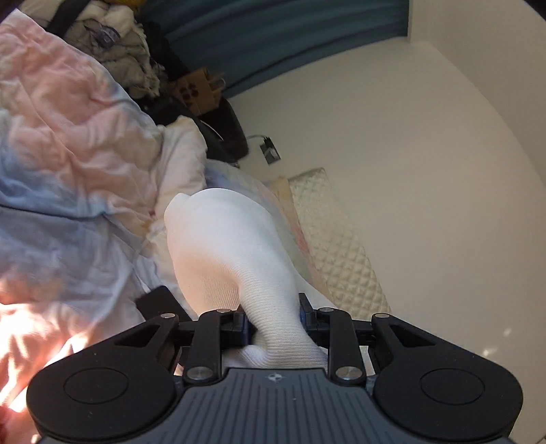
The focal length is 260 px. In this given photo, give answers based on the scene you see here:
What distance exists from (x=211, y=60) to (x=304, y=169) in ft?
3.279

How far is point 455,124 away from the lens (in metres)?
1.216

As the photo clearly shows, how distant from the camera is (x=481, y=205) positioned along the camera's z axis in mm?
1079

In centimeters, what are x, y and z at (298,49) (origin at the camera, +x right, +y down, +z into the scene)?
(15.9, -137.0, 146.9)

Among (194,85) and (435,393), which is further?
(194,85)

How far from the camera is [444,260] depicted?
1071 mm

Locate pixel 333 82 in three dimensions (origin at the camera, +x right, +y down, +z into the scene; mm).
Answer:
(403, -1086, 1511)

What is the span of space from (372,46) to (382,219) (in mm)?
1494

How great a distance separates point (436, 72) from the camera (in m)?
1.327

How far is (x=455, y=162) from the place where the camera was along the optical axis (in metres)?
1.170

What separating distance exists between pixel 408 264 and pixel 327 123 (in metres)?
0.951

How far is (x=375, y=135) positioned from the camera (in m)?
1.333

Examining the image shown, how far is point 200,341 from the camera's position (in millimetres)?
77

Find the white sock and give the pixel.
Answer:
(225, 246)

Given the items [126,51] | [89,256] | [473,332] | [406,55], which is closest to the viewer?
[89,256]

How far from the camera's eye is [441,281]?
105.0 cm

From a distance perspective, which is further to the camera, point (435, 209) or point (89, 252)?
point (435, 209)

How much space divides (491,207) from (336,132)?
3.401 feet
